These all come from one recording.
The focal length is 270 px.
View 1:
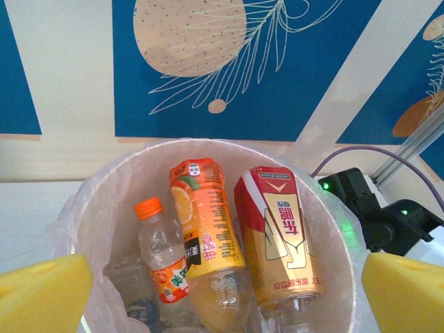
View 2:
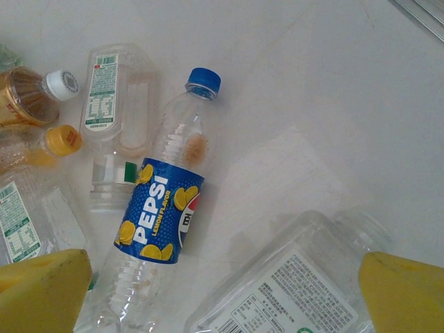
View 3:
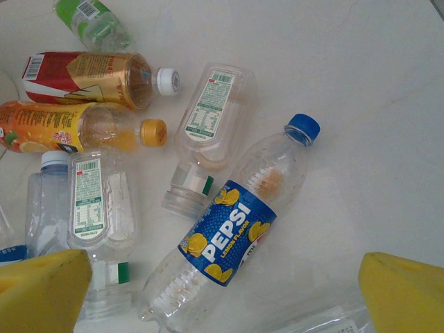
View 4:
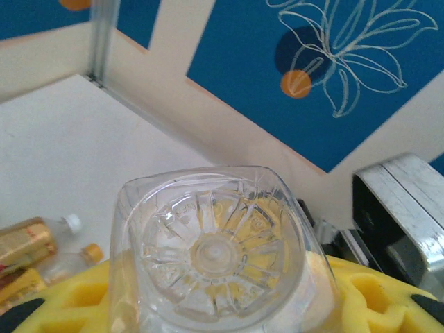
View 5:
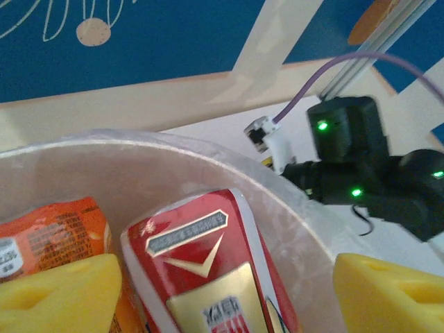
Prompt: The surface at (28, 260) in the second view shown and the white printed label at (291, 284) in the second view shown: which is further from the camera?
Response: The white printed label at (291, 284) in the second view shown

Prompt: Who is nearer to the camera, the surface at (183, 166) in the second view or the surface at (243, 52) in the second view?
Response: The surface at (183, 166) in the second view

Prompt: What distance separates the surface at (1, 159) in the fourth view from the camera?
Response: 474 mm

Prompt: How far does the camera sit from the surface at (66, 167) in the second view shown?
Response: 309 mm

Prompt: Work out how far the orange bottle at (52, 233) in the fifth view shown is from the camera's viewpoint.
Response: 117 mm

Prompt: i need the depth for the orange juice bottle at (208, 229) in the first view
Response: 277 mm

